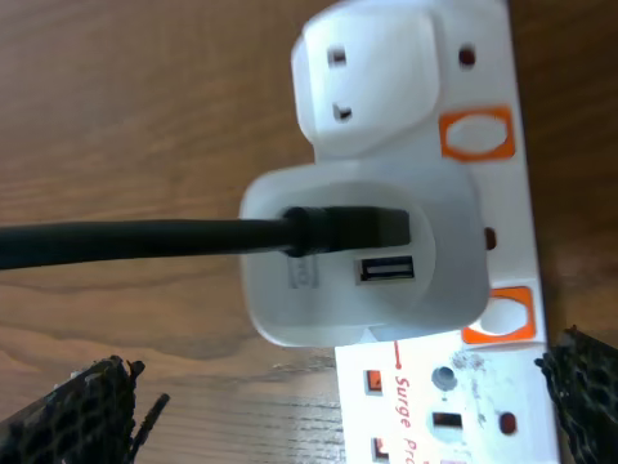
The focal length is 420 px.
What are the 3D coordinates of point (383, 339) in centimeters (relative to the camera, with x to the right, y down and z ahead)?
(1.9, 2.8, 10.7)

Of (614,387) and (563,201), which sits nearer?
(614,387)

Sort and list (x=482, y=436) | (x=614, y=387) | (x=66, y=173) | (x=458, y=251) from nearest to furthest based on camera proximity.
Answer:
(x=614, y=387) < (x=458, y=251) < (x=482, y=436) < (x=66, y=173)

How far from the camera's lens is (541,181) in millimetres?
138

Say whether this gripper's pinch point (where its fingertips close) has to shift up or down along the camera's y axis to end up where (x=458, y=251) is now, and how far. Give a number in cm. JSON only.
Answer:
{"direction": "up", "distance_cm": 3.0}

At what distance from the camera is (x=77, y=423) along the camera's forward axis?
0.080 m

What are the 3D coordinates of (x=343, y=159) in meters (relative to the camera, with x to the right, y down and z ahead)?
(0.011, -0.024, 0.136)

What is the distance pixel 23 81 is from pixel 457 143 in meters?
0.254

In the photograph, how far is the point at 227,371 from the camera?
19.2 cm

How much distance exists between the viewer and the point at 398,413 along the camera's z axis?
0.439 feet

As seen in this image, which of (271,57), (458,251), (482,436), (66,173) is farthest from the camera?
(66,173)

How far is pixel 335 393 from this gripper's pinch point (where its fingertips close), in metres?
0.082

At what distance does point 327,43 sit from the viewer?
0.139 m

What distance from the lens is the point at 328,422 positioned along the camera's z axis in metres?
0.172

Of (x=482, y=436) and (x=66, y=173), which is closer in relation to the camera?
(x=482, y=436)

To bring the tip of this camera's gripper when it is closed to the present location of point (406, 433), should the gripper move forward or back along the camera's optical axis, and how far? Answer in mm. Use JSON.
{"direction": "forward", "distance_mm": 37}

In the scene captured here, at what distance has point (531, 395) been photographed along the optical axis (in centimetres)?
12.1

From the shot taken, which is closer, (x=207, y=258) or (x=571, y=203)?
(x=571, y=203)

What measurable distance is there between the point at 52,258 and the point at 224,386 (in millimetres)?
158

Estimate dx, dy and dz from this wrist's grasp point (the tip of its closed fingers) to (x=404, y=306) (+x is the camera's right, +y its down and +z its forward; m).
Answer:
(0.020, -0.017, 0.005)

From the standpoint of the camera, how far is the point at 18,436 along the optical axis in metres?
0.067

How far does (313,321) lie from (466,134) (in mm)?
71

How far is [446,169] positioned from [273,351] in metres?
0.115

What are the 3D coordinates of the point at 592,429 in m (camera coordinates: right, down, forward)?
(0.050, 0.035, 0.071)

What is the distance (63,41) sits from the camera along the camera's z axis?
0.235 meters

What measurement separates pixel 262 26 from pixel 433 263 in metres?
0.138

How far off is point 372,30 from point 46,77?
20.3 centimetres
